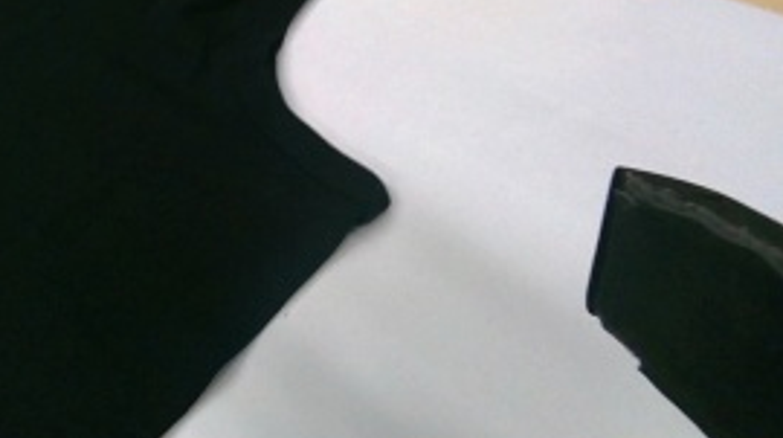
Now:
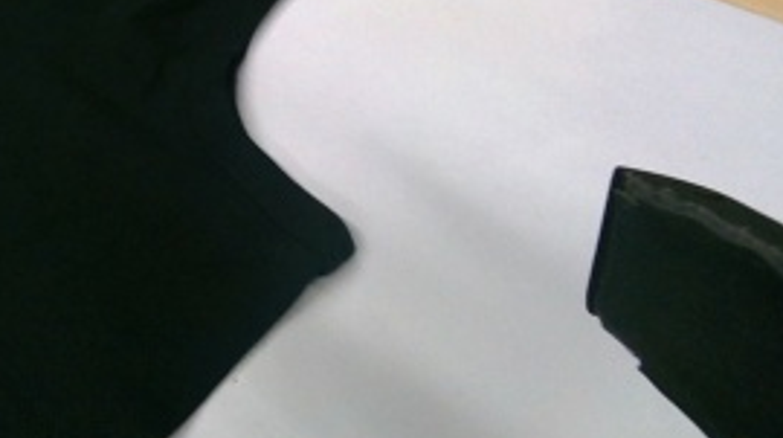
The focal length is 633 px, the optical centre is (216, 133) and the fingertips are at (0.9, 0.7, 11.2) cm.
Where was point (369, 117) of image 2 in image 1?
[398, 92]
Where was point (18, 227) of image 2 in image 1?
[83, 189]
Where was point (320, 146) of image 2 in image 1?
[355, 117]
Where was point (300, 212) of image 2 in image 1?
[339, 171]
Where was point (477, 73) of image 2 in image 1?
[493, 56]
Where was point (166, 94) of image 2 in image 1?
[213, 75]
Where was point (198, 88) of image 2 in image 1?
[242, 70]
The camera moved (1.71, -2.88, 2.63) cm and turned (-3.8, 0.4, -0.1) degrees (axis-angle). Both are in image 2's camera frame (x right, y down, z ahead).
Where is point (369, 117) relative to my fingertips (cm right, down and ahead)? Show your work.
Same point in image 1: (398, 92)
Lens distortion: small
Without the rotation = (398, 92) rotated by (3.8, -0.4, 0.1) degrees = (394, 50)
Disparity in y = 50 - 117 = -67 px
Pixels from centre = 50 - 133 = -83 px
Depth = (focal length * move down - pixels from centre * move ahead) / disparity = (633 * (-2.88) - (-83) * 2.63) / (-67) = (-1823.04 - (-218.29)) / (-67) = -1604.75 / (-67) = 24.0 cm
Right of the camera = (x - centre x) * depth / focal length = (369 - 216) * 24.0 / 633 = 5.8 cm
Down from the camera = (y - centre y) * depth / focal length = (117 - 133) * 24.0 / 633 = -0.6 cm
From the fingertips = (right, down, depth) - fingertips = (5.8, -0.6, 24.0) - (0.9, 0.7, 11.2) = (4.9, -1.3, 12.8) cm
Between the fingers? no
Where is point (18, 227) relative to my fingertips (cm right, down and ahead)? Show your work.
Same point in image 1: (83, 189)
Lens distortion: small
Without the rotation = (83, 189) rotated by (3.8, -0.4, 0.1) degrees = (79, 147)
Disparity in y = 147 - 227 = -80 px
Pixels from centre = 147 - 133 = 14 px
Depth = (focal length * move down - pixels from centre * move ahead) / disparity = (633 * (-2.88) - 14 * 2.63) / (-80) = (-1823.04 - 36.82) / (-80) = -1859.86 / (-80) = 23.2 cm
Right of the camera = (x - centre x) * depth / focal length = (18 - 216) * 23.2 / 633 = -7.3 cm
Down from the camera = (y - centre y) * depth / focal length = (227 - 133) * 23.2 / 633 = 3.4 cm
From the fingertips = (right, down, depth) - fingertips = (-7.3, 3.4, 23.2) - (0.9, 0.7, 11.2) = (-8.2, 2.7, 12.0) cm
Between the fingers? no
